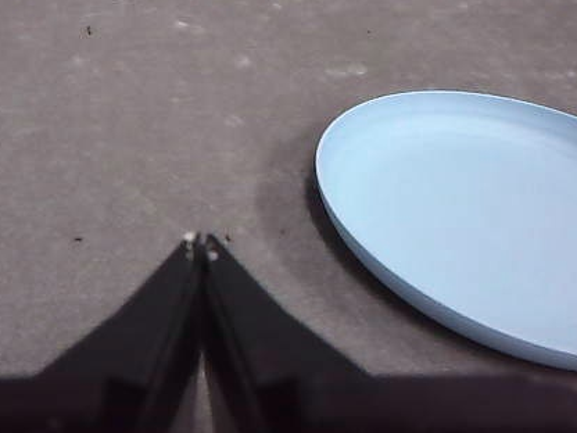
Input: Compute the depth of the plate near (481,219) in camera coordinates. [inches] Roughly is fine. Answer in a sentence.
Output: The estimated depth of the plate near (481,219) from the camera is 13 in.
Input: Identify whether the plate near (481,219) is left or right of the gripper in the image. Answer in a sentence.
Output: To reach the plate near (481,219), the hand has to go right.
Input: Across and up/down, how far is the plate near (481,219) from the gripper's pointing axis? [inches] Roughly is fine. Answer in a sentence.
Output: In the tool frame, pointing the fingers straight at the plate near (481,219) calls for a shift of 6 in to the right and 3 in down.
